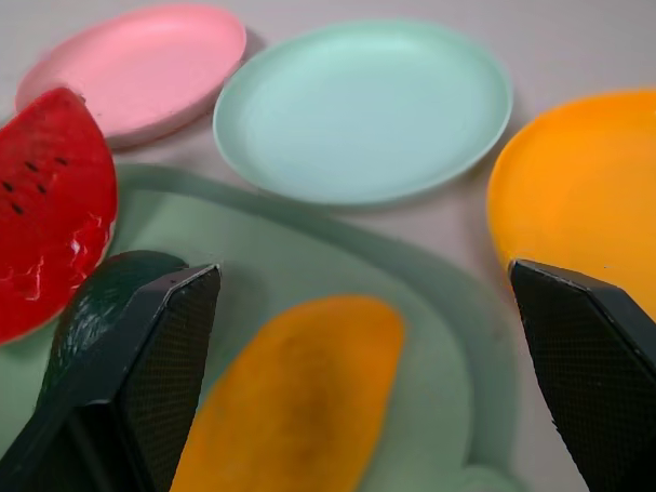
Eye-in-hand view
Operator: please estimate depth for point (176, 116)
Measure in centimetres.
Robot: 30.2 cm
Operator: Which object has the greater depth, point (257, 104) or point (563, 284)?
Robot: Point (257, 104)
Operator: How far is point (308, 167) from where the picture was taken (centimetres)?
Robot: 26.7 cm
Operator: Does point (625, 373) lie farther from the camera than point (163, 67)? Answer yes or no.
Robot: No
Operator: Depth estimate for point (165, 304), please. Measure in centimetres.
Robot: 7.1 cm
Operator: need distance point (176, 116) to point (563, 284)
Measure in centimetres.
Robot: 28.7 cm
